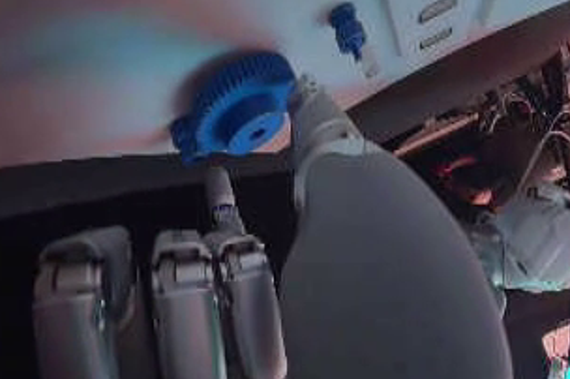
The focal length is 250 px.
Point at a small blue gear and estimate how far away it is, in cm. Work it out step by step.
Position in the image: (244, 102)
Edges: (186, 161), (286, 60)
Apparent size = √((286 − 186)² + (161 − 60)²) = 142 px
Physical size ≈ 7.4 cm
Depth = focal length × physical size ÷ apparent size = 250 × 7.4 ÷ 142 = 13.0 cm
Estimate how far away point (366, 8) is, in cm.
10.6
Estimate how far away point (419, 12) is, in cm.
10.7
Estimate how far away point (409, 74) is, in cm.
21.4
